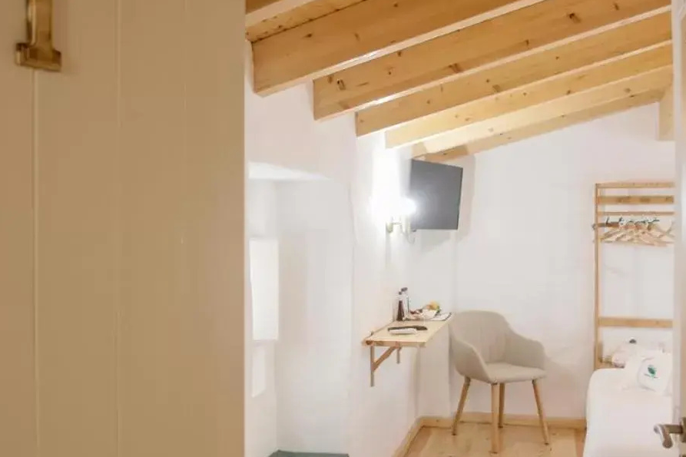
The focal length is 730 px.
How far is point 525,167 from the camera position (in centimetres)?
617

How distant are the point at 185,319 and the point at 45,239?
313 mm

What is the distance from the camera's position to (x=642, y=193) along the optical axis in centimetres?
596

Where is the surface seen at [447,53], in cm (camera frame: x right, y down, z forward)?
(45, -77, 322)

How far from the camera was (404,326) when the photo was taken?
4.91m

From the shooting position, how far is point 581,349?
19.9 ft

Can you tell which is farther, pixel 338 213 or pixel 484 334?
pixel 484 334

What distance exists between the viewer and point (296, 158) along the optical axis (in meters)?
3.21

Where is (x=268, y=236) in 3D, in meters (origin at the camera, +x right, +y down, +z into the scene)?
(-0.42, 0.04, 3.97)

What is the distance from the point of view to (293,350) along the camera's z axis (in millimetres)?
3945

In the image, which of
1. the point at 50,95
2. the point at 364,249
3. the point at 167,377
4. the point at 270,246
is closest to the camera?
the point at 50,95

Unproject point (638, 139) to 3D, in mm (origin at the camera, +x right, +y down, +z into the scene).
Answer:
(2345, -712, 5916)

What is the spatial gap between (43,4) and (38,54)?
0.07 metres

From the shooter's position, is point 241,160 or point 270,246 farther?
point 270,246

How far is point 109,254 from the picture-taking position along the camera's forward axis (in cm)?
101

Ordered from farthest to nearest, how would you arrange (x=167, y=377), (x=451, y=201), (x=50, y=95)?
(x=451, y=201), (x=167, y=377), (x=50, y=95)

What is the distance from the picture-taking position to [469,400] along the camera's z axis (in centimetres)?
621

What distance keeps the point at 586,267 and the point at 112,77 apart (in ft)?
18.3

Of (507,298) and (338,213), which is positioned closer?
(338,213)

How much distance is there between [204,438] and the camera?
123 cm

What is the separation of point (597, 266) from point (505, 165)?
1.11 metres

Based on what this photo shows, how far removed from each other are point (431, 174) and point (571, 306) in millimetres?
1657

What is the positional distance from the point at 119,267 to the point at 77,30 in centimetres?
33
